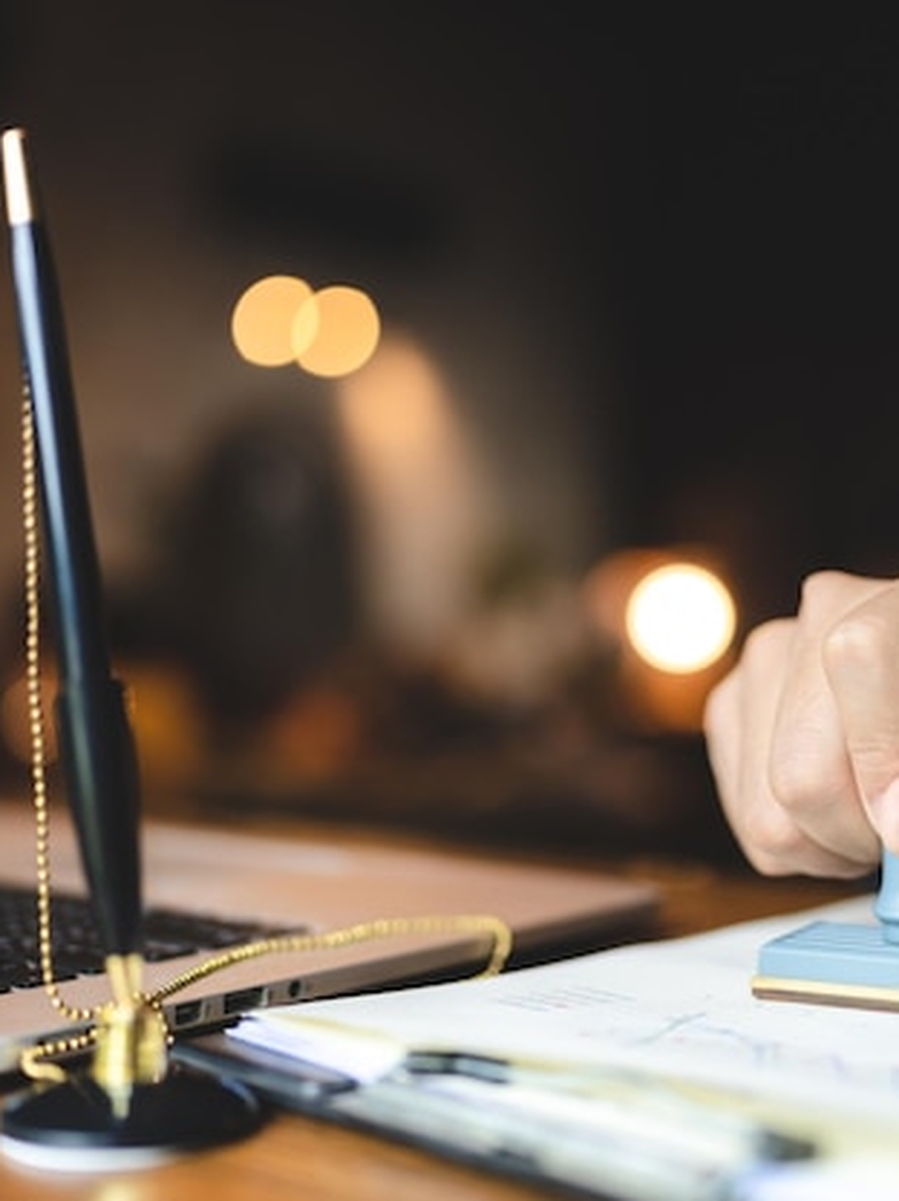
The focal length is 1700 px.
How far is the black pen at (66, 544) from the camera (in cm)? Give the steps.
Edge pixels: (12, 133), (127, 954)
True size across the view ≈ 19.3 cm
Size in pixels = √((127 − 12)² + (954 − 133)²) = 829 px
Depth = focal length × true size / size in pixels = 1700 × 19.3 / 829 = 39.6 cm
